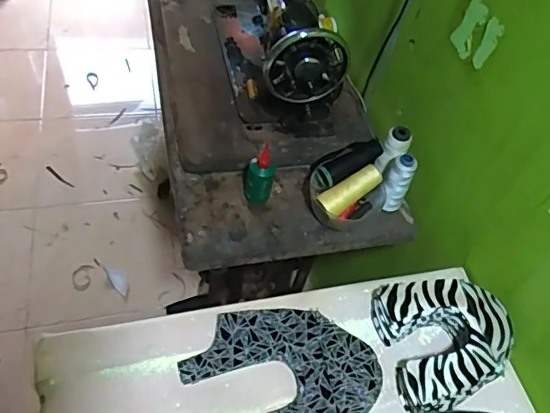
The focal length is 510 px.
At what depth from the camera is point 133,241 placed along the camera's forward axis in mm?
1623

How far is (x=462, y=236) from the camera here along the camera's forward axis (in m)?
0.827

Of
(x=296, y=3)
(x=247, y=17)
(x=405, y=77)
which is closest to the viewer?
(x=296, y=3)

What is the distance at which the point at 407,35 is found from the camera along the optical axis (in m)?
0.875

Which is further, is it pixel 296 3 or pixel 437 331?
pixel 296 3

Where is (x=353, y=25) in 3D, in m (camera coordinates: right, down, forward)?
(0.172, -0.398, 1.093)

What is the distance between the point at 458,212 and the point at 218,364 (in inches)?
17.96

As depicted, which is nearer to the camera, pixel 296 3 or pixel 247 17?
pixel 296 3

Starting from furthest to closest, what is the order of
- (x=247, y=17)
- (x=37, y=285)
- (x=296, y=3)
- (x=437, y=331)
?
(x=37, y=285), (x=247, y=17), (x=296, y=3), (x=437, y=331)

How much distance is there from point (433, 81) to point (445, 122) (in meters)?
0.072

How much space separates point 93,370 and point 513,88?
64.8cm

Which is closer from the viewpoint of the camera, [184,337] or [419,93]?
[184,337]

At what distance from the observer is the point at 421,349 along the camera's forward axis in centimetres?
71.6

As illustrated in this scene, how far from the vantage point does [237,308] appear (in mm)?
705

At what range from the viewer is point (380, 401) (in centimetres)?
67.0

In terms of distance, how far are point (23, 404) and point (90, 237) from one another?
0.480m

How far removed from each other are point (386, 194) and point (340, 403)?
0.343 meters

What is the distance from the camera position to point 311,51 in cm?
77.5

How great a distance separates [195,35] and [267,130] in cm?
30.0

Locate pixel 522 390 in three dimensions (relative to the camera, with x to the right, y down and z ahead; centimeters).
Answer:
(33.5, 24.8, 68.9)

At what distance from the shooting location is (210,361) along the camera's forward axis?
25.68 inches

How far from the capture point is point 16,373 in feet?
4.473

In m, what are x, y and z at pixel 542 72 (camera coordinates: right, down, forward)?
(0.330, -0.165, 0.607)
